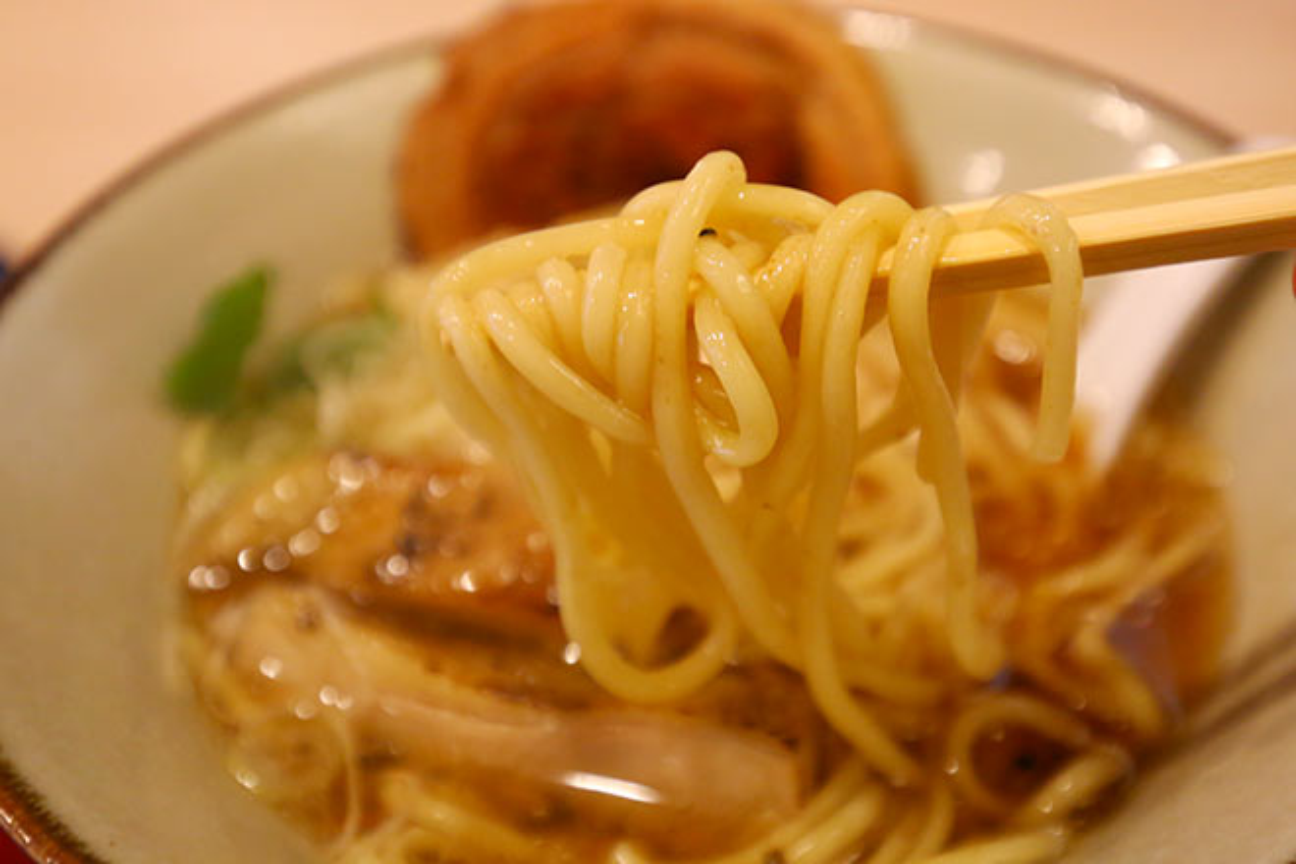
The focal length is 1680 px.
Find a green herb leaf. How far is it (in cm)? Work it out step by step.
Location: (218, 346)
Edge pixels: (185, 413), (260, 268)
Size in pixels = sqrt((260 - 185)^2 + (413 - 268)^2) = 163 px
Real size: about 2.6 cm
Depth = focal length * real size / size in pixels = 1680 * 2.6 / 163 = 26.8 cm
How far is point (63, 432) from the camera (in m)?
0.242
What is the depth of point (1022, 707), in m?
0.226
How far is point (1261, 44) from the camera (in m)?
0.351
